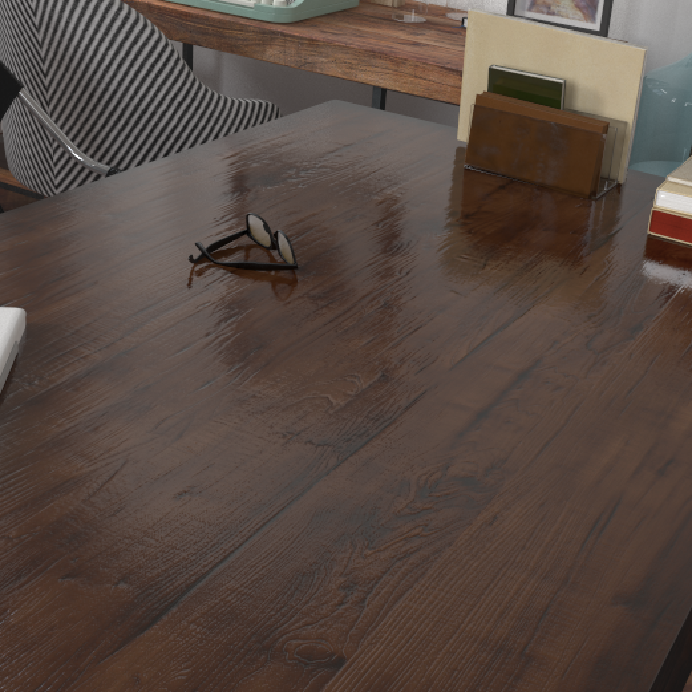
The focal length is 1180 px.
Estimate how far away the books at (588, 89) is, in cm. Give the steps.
Endpoints: (462, 75), (635, 116)
Real size ≈ 29.0 cm
Size in the image = √((635 - 462)² + (116 - 75)²) = 178 px
Distance from the camera = focal length · real size / size in the image = 1180 · 29.0 / 178 = 192.2 cm
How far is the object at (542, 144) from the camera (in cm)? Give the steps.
Endpoints: (466, 143), (615, 178)
Real size ≈ 24.6 cm
Size in the image = √((615 - 466)² + (178 - 143)²) = 153 px
Distance from the camera = focal length · real size / size in the image = 1180 · 24.6 / 153 = 189.7 cm
